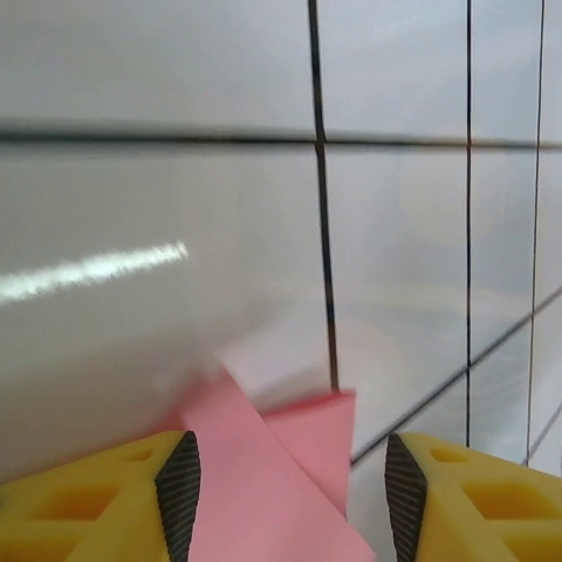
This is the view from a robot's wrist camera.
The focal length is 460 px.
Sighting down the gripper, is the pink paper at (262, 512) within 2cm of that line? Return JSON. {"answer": false}
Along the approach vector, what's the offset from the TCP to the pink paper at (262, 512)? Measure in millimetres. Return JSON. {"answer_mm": 12}
